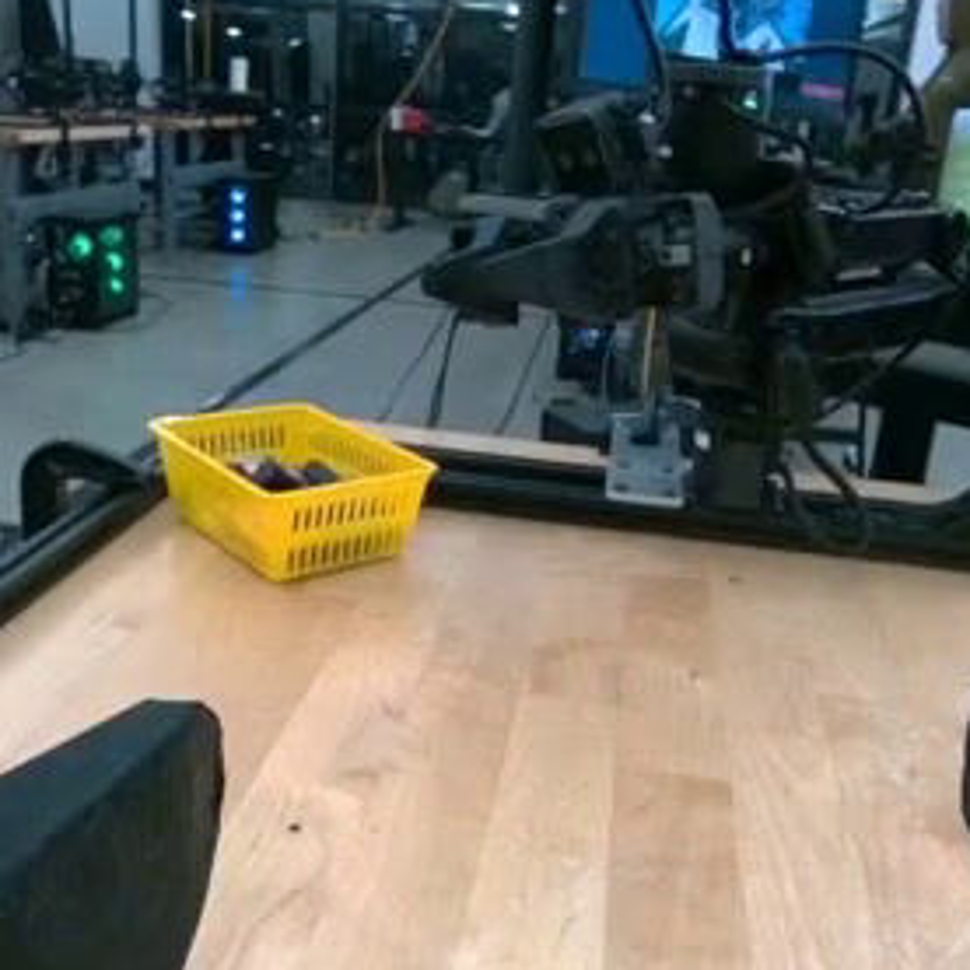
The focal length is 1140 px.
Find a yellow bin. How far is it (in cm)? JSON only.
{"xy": [330, 527], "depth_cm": 62.2}
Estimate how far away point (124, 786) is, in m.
0.08
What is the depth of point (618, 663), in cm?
56.2
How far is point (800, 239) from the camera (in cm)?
65.0
